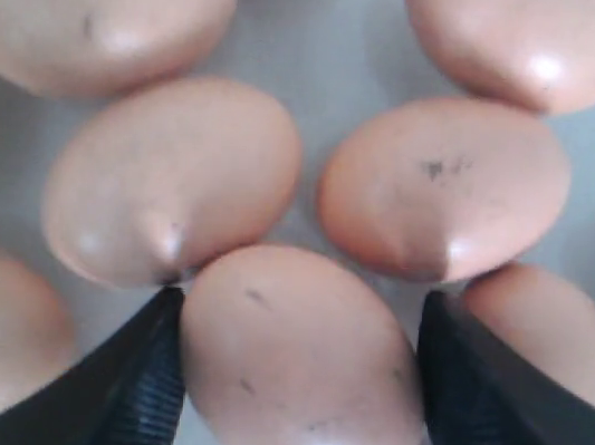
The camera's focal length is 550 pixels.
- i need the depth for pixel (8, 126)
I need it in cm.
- approx. 14.3 cm
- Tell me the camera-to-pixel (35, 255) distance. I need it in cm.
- approx. 14.6 cm
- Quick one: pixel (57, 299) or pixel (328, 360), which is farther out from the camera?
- pixel (57, 299)
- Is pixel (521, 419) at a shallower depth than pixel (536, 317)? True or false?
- true
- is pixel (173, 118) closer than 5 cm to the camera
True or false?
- false
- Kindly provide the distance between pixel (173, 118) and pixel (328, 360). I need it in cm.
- approx. 5.6 cm
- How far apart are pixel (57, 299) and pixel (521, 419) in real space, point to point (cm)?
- approx. 10.0 cm
